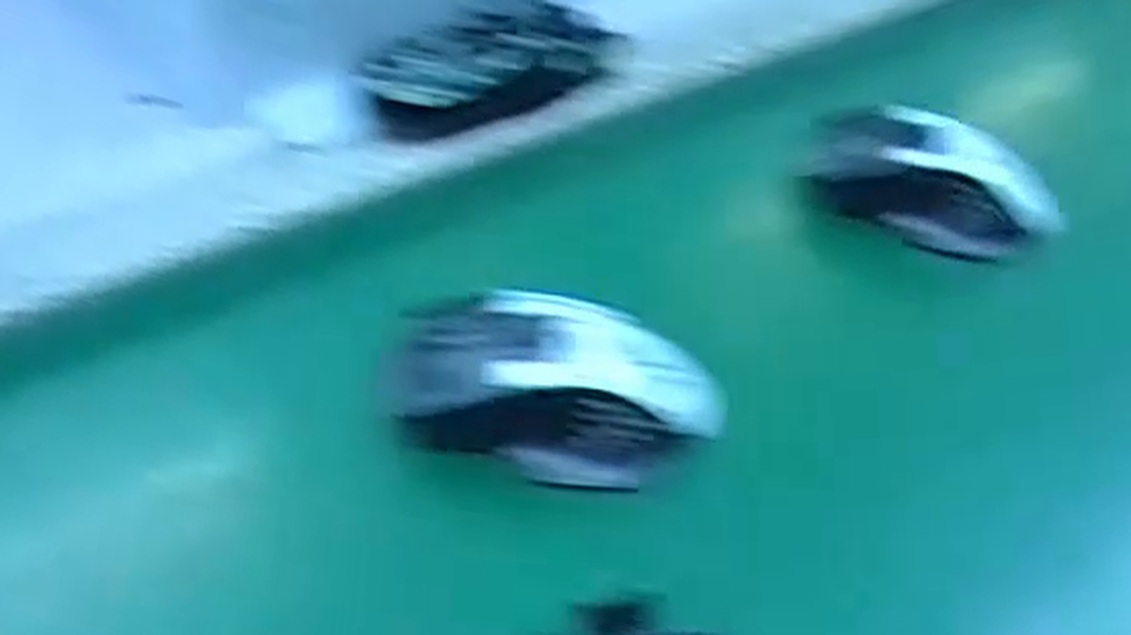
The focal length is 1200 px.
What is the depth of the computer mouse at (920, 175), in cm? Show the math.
Endpoints: (819, 144), (1065, 227)
Real span ≈ 12.1 cm
Apparent span = √((1065 - 819)² + (227 - 144)²) = 260 px
Depth = focal length · real span / apparent span = 1200 · 12.1 / 260 = 55.8 cm
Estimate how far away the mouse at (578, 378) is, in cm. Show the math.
Endpoints: (399, 343), (718, 435)
Real span ≈ 11.9 cm
Apparent span = √((718 - 399)² + (435 - 343)²) = 332 px
Depth = focal length · real span / apparent span = 1200 · 11.9 / 332 = 43.0 cm
